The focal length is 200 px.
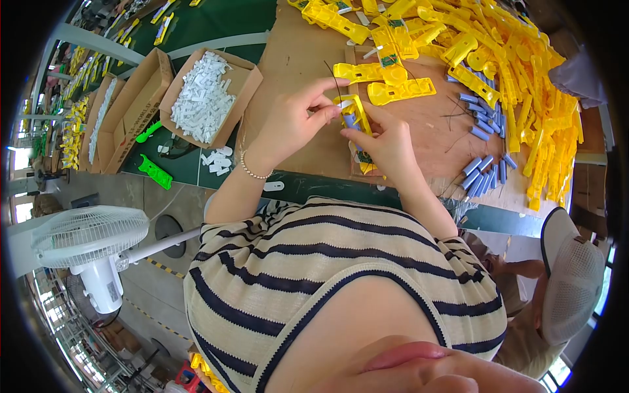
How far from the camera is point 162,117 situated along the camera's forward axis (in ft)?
1.27

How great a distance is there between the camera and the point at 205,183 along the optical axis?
464mm

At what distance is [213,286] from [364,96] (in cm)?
42.4

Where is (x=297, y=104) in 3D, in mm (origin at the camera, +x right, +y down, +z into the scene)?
(-19, -111, 222)

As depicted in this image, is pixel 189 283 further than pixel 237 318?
Yes

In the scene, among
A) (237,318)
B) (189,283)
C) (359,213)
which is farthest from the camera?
(359,213)

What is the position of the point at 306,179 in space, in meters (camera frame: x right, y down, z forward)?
(-0.017, -0.039, 0.441)

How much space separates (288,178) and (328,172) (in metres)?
0.09

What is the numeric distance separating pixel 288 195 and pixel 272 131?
0.22m

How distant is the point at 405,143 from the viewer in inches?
9.88

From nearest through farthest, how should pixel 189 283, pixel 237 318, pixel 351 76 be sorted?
pixel 237 318
pixel 189 283
pixel 351 76

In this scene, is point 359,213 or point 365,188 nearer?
point 359,213

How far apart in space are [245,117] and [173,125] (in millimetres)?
206

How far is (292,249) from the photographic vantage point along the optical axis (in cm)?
23.6

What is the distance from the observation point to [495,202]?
1.278 feet

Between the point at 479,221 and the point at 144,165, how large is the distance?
3.262 ft

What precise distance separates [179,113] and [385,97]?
490 millimetres

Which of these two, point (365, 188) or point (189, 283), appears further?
point (365, 188)

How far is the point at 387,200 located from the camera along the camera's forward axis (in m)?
0.43

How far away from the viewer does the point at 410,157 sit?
26.1cm

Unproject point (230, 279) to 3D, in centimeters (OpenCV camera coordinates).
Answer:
(-9.4, 9.2, 19.9)

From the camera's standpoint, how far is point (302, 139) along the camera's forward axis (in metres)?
0.25

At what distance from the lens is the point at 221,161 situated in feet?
1.47
